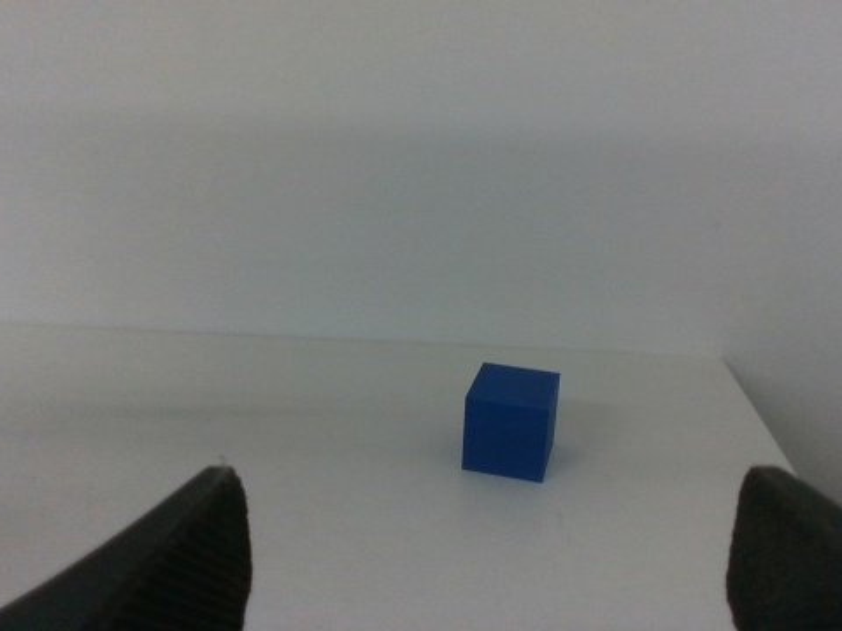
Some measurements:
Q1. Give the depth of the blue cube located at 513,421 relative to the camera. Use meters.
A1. 0.461 meters

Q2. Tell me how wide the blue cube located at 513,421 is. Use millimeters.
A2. 54 millimeters

